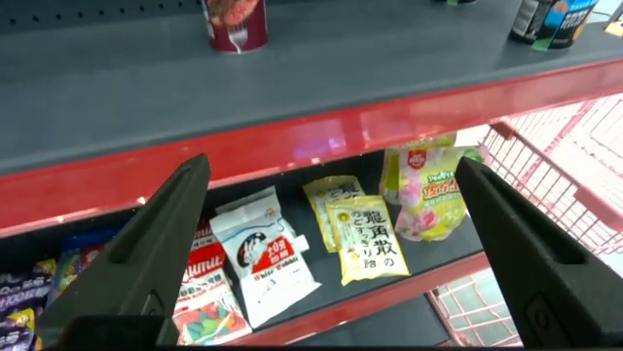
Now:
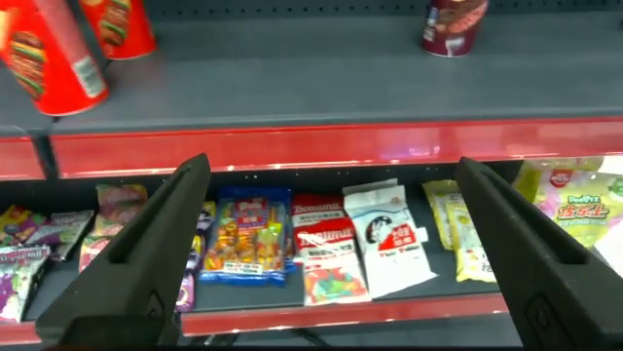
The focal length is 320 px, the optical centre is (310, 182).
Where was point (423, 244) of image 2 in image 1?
[303, 253]
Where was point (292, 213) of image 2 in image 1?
hidden
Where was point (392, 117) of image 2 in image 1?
[126, 143]
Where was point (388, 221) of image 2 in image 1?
[262, 237]
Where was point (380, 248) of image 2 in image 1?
[254, 270]
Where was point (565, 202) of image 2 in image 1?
[426, 182]
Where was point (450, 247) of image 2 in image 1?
[334, 249]
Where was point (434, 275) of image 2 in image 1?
[318, 285]
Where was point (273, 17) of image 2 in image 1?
[41, 28]
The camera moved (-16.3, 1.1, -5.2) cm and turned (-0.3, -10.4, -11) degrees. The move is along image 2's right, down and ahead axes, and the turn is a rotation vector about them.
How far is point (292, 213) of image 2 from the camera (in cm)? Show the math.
Match in image 1: hidden, so can't triangulate
Estimated depth ≈ 73.4 cm
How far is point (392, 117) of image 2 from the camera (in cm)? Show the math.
Match in image 1: (126, 143)
Lens distortion: small
With the camera's turn undone = (126, 143) rotated by (0.3, 10.4, 11) degrees = (206, 118)
Parallax in x = 206 − 392 = -186 px
Pixels from centre = 206 − 310 = -104 px
Depth = (focal length × move right − pixels from centre × move ahead) / parallax = (320 × (-16.3) − (-104) × (-5.2)) / (-186) = (-5216 − 540.8) / (-186) = -5756.8 / (-186) = 31.0 cm
